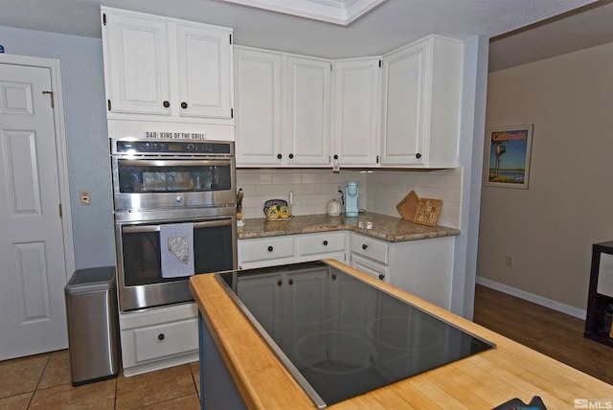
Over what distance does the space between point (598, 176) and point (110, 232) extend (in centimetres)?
422

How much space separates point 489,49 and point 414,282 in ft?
7.63

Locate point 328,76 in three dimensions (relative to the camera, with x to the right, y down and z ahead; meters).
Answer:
(0.19, -1.12, 3.09)

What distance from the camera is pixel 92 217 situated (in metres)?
2.79

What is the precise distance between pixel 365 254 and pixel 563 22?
2.29 meters

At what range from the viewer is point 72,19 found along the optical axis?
230 centimetres

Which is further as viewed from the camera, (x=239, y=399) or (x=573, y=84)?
(x=573, y=84)

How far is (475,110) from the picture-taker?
2.65 m

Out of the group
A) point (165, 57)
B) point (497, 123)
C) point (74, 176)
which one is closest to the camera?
point (165, 57)

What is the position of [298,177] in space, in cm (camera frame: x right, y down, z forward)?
(-8, -26, 345)

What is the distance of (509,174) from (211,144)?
130 inches

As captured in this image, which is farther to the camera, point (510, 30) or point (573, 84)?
point (573, 84)

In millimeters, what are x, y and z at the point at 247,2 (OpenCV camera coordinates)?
(-344, -1182, 2080)

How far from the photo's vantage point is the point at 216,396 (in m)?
1.33

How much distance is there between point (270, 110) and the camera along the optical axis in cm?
289

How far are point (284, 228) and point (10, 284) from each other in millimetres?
2053

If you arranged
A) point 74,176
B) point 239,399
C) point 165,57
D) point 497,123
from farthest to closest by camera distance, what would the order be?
point 497,123
point 74,176
point 165,57
point 239,399

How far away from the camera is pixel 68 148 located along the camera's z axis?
8.77 ft

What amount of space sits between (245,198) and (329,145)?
0.89m

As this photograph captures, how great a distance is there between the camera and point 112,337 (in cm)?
237

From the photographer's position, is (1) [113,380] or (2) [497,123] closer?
(1) [113,380]

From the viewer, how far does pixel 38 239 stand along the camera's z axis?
2660 mm

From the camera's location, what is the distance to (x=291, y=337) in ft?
3.39
